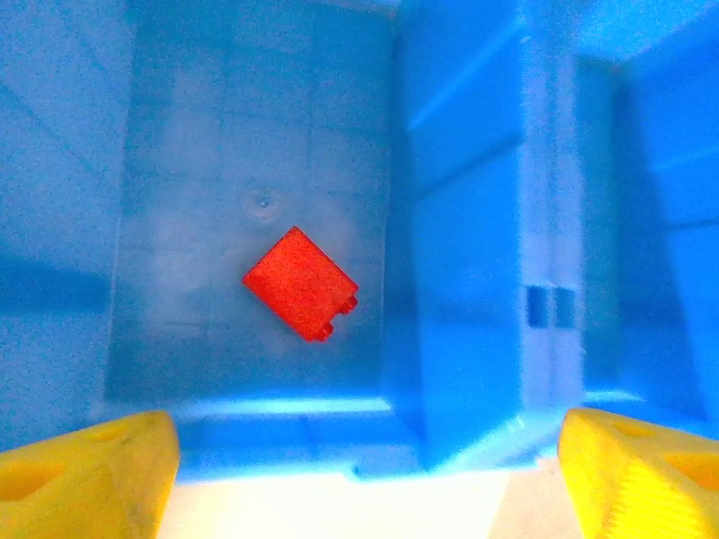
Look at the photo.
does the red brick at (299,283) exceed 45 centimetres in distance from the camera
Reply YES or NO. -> NO
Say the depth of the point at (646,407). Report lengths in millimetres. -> roughly 239 millimetres
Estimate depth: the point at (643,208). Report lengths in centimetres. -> roughly 25.7 centimetres
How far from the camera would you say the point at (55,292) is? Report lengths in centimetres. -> roughly 13.5 centimetres
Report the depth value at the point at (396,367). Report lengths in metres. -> roughly 0.202 metres
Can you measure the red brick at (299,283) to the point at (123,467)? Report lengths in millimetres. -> roughly 111 millimetres
